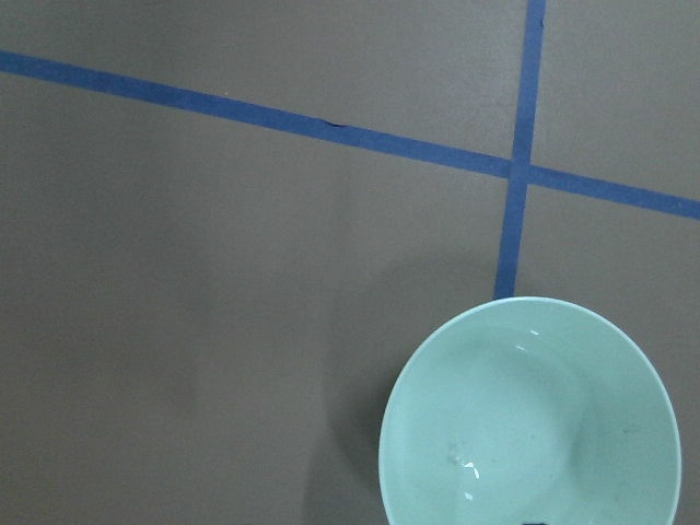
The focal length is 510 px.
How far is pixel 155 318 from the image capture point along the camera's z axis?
22.7 cm

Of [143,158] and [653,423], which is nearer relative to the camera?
[653,423]

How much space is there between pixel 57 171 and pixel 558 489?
27.1 centimetres

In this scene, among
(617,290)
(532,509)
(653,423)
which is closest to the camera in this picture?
(653,423)

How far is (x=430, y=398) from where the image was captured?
23.1 centimetres

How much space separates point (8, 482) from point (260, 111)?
0.646ft

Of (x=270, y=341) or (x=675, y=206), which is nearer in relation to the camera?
(x=270, y=341)

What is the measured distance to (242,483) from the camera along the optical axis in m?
0.222

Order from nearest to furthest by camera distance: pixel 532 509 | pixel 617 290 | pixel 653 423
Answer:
pixel 653 423 < pixel 532 509 < pixel 617 290

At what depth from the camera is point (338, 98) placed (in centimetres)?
24.9

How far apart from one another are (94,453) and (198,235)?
104mm

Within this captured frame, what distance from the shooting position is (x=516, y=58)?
263 mm

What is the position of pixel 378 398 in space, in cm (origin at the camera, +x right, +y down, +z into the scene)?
(1.3, 6.2, 23.3)

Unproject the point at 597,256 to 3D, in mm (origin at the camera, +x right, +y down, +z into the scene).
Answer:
(124, -4, 253)

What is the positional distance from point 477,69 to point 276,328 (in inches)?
6.49

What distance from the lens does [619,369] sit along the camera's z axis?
212 mm

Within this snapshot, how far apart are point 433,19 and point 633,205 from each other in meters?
0.140

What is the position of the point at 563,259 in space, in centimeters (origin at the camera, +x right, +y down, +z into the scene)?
(10.6, -0.2, 25.1)

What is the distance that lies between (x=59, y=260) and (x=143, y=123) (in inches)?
2.89

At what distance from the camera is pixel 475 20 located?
26.3 centimetres

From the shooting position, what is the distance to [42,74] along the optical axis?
23.5 centimetres

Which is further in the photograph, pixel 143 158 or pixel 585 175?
pixel 585 175

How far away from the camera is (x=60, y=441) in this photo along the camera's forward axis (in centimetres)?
21.6
